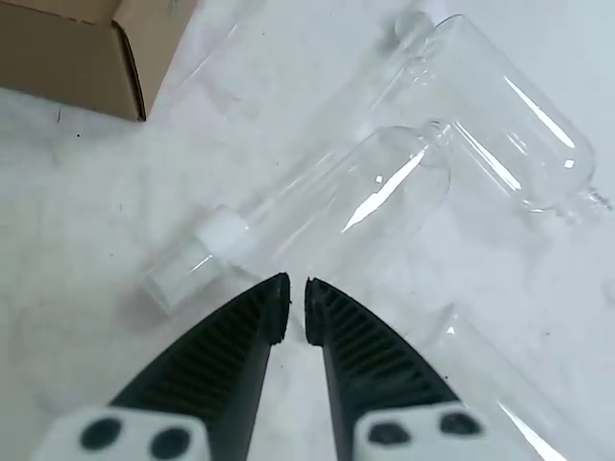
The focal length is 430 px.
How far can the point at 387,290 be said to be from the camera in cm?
18.5

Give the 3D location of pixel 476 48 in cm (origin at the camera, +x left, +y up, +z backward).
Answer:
(-9.0, 10.2, -24.4)

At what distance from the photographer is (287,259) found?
18.3 cm

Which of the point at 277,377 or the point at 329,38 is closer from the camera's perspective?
the point at 277,377

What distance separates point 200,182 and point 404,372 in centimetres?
12.4

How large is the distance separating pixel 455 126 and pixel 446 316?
98 millimetres

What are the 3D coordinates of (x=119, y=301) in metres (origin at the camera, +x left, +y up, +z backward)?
(0.073, -0.026, -0.162)

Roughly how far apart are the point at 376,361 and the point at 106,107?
6.20 inches

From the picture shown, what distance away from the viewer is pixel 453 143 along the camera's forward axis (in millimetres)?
217

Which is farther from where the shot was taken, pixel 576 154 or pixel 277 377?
pixel 576 154

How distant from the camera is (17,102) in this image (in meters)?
0.186

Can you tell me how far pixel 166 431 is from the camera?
7.2 cm

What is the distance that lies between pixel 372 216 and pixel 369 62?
0.087 metres

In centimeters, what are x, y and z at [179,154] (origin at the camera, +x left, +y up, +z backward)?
(5.8, 3.3, -18.5)

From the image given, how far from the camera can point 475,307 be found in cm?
19.0

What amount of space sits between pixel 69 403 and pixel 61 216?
6.9 centimetres

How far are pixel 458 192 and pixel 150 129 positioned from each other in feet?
0.470

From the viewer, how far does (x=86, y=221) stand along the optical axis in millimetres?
170

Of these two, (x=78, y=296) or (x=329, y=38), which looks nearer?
(x=78, y=296)

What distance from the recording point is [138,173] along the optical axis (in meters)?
0.179

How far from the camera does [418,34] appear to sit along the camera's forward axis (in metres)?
0.241
